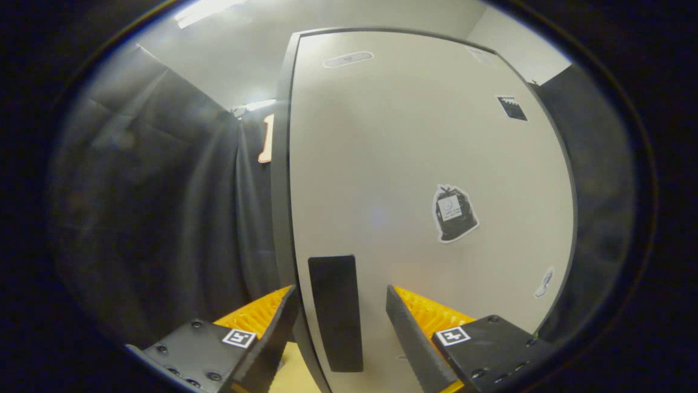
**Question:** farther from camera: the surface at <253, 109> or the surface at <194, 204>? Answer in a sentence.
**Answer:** The surface at <253, 109> is more distant.

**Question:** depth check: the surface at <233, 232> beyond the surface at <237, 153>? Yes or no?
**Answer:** no

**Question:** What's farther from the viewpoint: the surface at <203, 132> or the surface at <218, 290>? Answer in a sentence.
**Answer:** It would be the surface at <203, 132>.

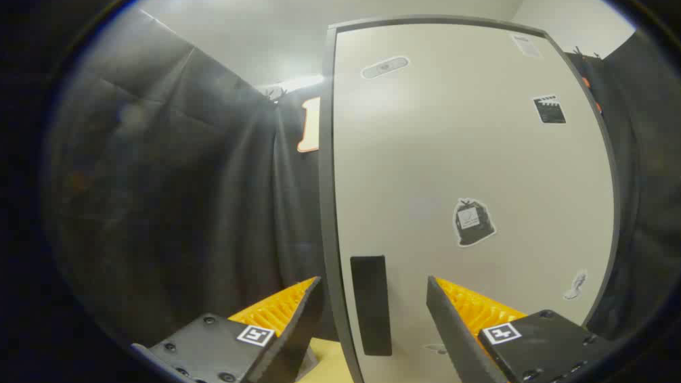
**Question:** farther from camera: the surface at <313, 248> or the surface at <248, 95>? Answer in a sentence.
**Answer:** The surface at <248, 95> is more distant.

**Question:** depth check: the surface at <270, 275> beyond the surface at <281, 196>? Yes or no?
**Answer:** no

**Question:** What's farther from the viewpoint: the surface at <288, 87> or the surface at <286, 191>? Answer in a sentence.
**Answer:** It would be the surface at <288, 87>.

